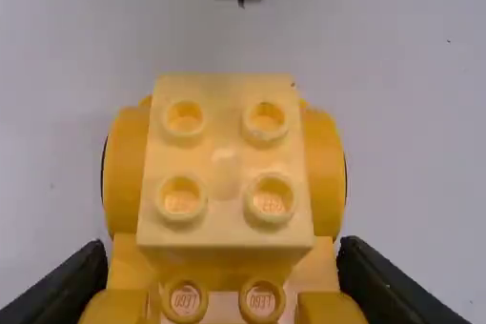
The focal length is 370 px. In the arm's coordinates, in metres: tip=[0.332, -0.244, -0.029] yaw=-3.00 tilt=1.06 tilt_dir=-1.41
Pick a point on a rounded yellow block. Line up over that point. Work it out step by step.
Rounded yellow block: pixel (325, 164)
Where the gripper would land: (224, 259)
Gap right in the picture ≈ 0.023 m
Gap up in the picture ≈ 0.014 m
Picture right, in the arm's axes = (cos(yaw), sin(yaw)) = (cos(-3.00), sin(-3.00)) = (-0.990, -0.141)
Picture up, in the arm's axes = (-sin(yaw), cos(yaw)) = (0.141, -0.990)
Move = gap right × picture right + gap up × picture up = 0.023 × (-0.990, -0.141) + 0.014 × (0.141, -0.990) = (-0.021, -0.017) m
Target = tip + move = (0.332, -0.244) + (-0.021, -0.017) = (0.311, -0.261) m
Distance to move = √((-0.021)² + (-0.017)²) = 0.027 m
Lined up to begin with (within 0.02 m)? 0.027 ≥ 0.02, so no
